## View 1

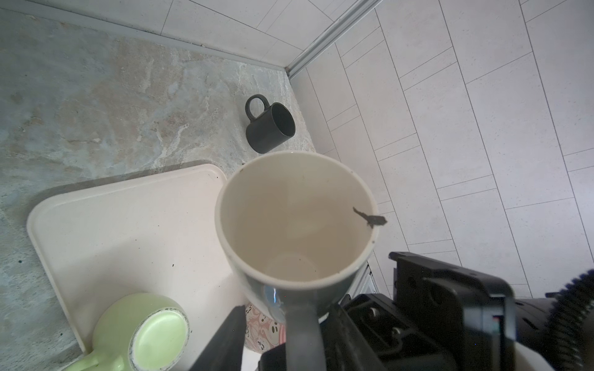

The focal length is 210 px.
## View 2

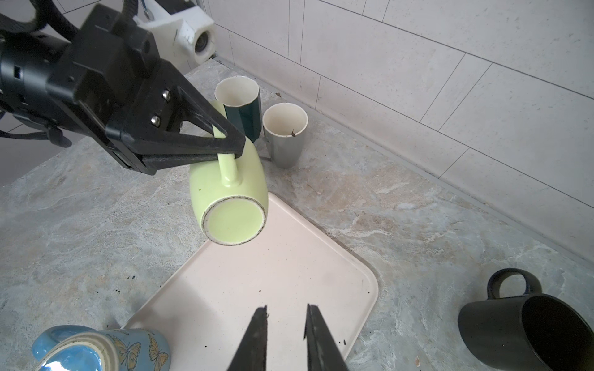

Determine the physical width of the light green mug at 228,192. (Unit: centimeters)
About 5.9 centimetres across.
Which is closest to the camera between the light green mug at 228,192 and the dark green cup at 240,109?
Going with the light green mug.
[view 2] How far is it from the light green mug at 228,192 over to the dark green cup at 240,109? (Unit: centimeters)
Estimated: 27.4 centimetres.
